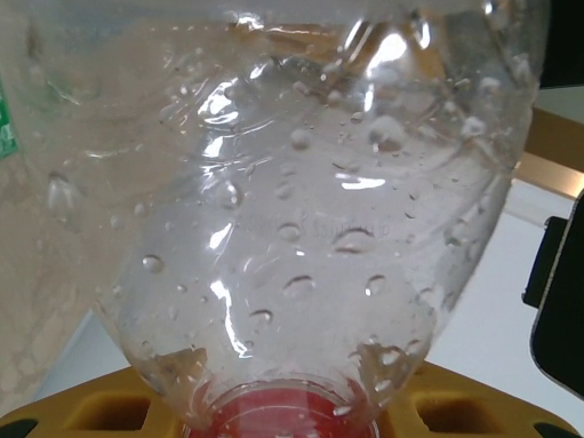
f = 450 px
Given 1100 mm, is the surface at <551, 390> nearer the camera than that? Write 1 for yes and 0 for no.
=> 1
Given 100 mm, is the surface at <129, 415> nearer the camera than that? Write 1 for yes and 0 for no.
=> 1
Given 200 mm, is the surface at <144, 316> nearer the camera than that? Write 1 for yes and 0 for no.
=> 1
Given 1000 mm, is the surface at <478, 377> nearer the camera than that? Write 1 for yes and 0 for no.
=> 1
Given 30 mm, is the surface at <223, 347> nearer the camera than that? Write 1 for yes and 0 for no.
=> 0
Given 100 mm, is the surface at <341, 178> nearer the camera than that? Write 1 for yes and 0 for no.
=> 1
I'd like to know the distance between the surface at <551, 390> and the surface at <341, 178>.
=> 690 mm.
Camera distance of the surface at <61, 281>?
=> 520 mm.
